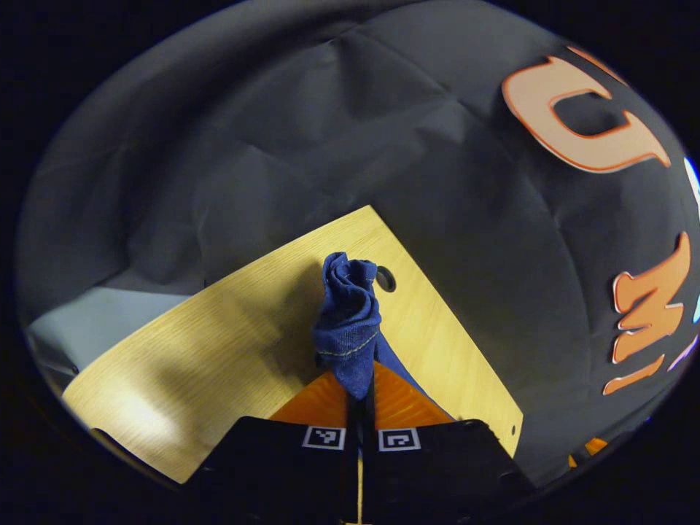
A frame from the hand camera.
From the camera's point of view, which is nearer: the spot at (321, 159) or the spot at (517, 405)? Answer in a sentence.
The spot at (321, 159) is closer.
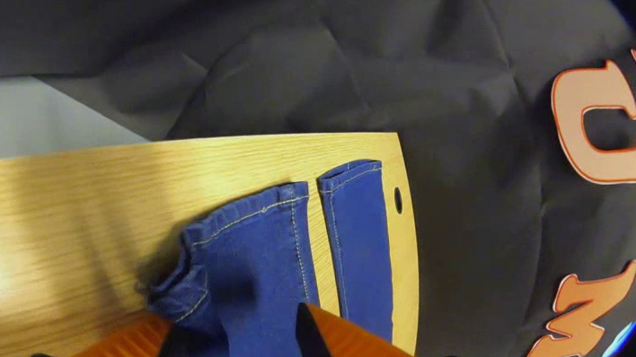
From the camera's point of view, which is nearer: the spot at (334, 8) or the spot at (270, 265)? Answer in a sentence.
The spot at (270, 265) is closer.
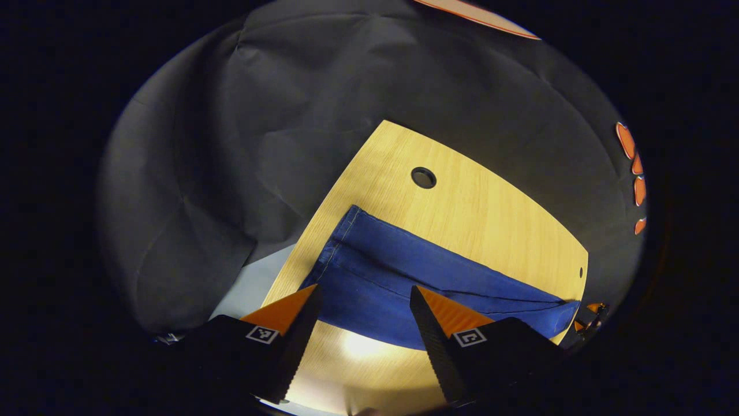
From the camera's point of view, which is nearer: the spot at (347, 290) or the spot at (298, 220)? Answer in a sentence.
The spot at (347, 290) is closer.
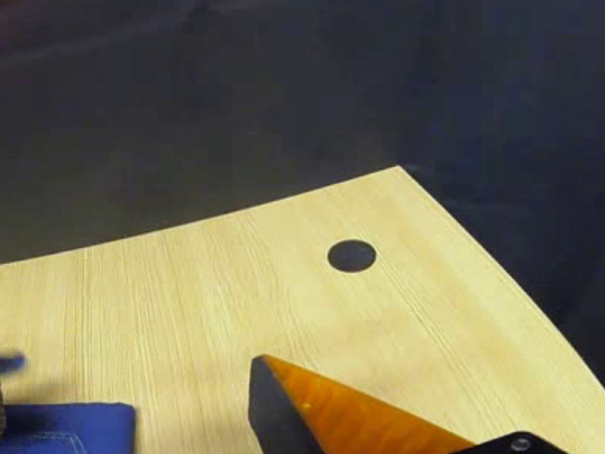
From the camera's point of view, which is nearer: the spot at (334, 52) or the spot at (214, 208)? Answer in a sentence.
The spot at (334, 52) is closer.
